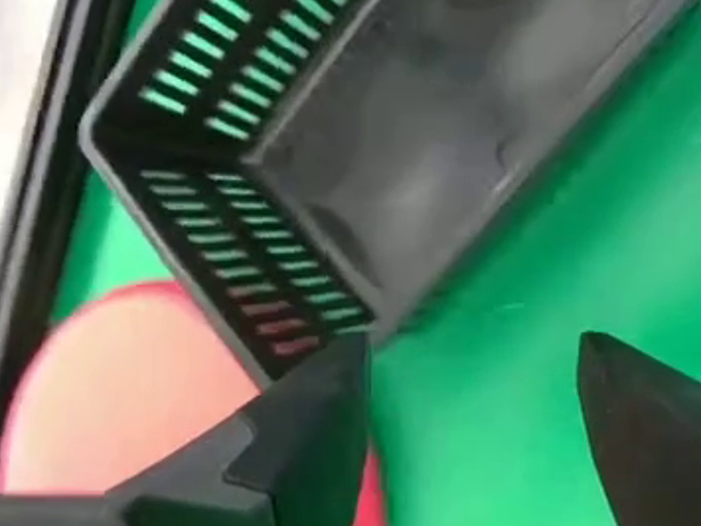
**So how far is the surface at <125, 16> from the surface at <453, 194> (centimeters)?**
It comes to 16.3 cm.

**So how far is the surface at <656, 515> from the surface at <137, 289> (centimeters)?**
It comes to 18.0 cm.

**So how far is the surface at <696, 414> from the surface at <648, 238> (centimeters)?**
It comes to 9.7 cm.

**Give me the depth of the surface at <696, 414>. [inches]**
Approximately 2.7 in.

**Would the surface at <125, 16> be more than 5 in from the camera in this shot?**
yes

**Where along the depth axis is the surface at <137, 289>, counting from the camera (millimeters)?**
220 mm or so.

